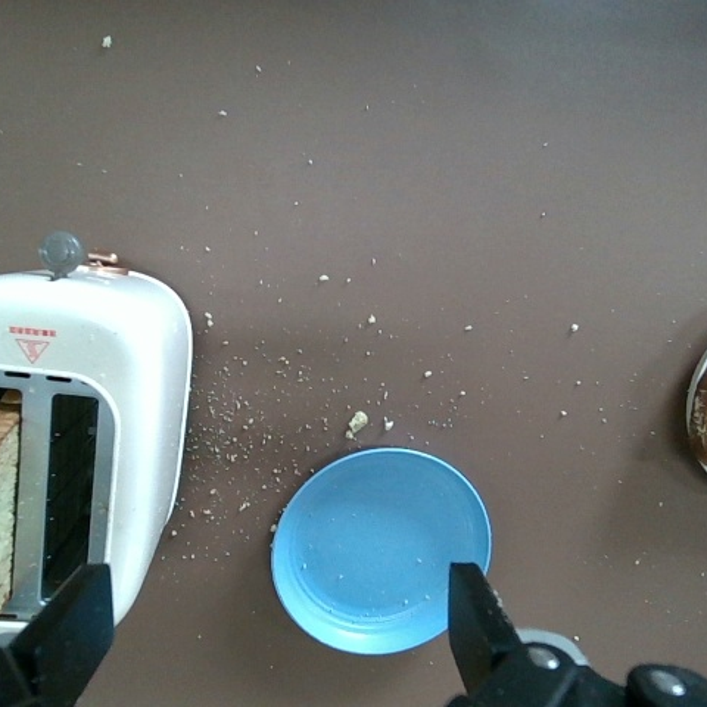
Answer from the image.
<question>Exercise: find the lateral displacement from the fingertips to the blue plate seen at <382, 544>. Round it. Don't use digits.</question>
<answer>right by seven centimetres</answer>
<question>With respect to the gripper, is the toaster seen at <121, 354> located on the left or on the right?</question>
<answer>left</answer>
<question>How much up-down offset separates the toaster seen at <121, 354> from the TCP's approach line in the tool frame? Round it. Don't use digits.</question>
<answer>up by five centimetres</answer>
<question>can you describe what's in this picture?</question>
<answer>a toaster with bread in it and a round plate sit on a brown surface scattered with crumbs, with dark gripper fingers at the bottom and part of another item at the right edge.</answer>
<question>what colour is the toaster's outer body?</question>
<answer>mostly white</answer>
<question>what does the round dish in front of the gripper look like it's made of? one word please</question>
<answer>plastic</answer>
